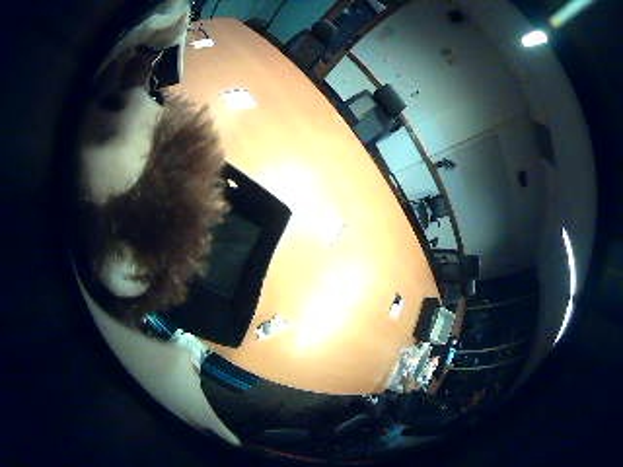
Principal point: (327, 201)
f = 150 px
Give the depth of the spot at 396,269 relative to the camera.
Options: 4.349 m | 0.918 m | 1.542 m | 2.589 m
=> 0.918 m
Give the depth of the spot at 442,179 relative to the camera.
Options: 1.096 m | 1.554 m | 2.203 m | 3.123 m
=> 2.203 m
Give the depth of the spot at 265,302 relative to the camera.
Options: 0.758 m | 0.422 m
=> 0.422 m
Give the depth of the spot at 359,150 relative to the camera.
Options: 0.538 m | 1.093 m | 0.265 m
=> 1.093 m
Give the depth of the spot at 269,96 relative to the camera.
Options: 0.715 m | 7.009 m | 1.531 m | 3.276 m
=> 0.715 m
